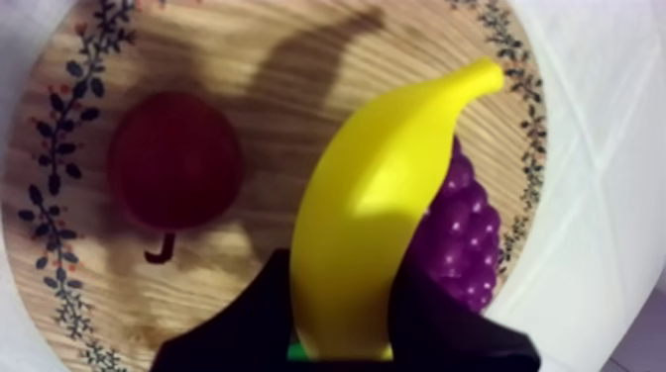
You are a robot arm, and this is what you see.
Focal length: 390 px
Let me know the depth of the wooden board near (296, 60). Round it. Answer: 17 cm
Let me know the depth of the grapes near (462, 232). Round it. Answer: 19 cm
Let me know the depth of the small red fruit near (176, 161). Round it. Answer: 12 cm
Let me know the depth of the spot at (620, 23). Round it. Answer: 29 cm
